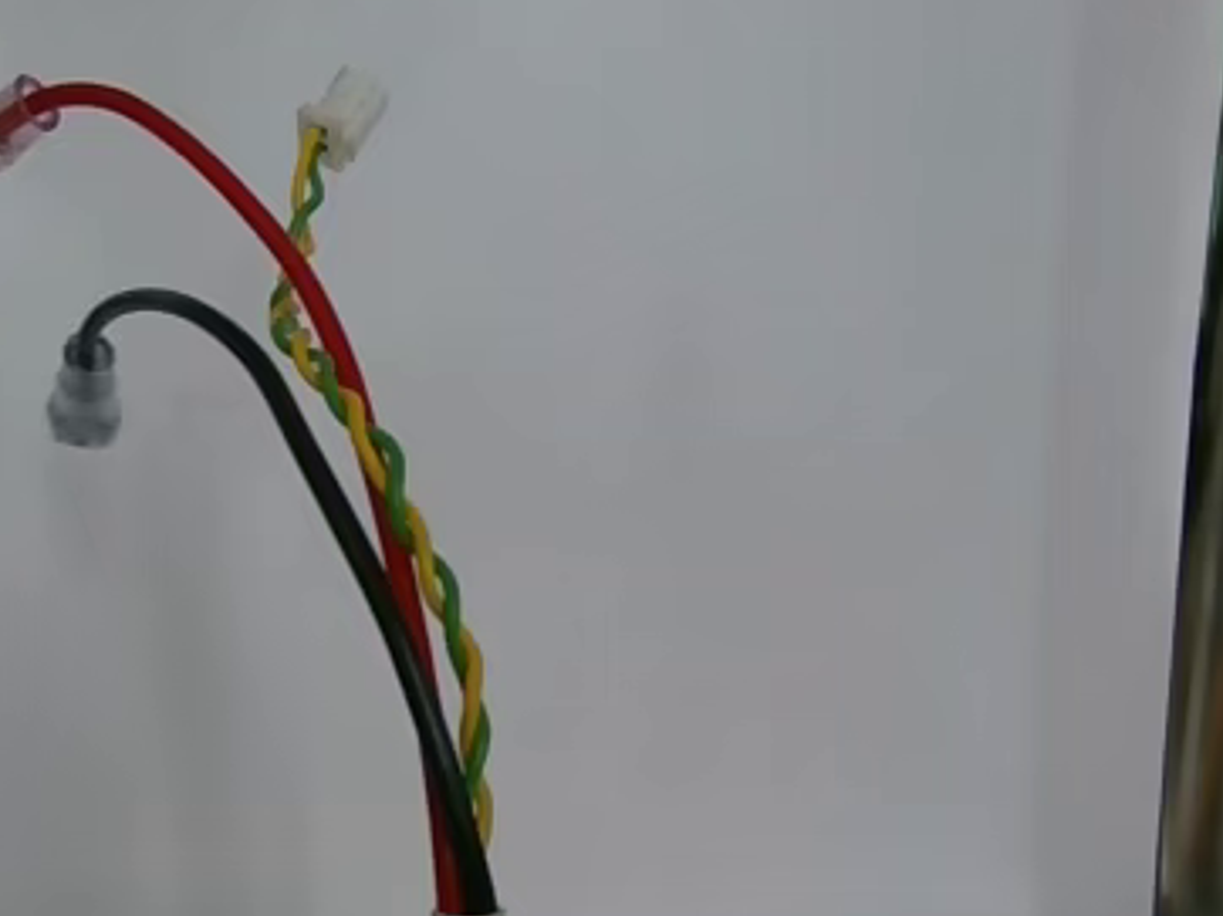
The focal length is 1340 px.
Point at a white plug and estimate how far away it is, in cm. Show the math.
Pixel: (349, 109)
Edges: (326, 136), (381, 81)
Apparent size = sqrt((381 - 326)^2 + (136 - 81)^2) = 78 px
Real size: about 1.0 cm
Depth = focal length * real size / apparent size = 1340 * 1.0 / 78 = 17.2 cm
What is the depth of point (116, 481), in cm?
18.6
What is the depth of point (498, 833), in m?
0.208
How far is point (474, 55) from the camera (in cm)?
17.4
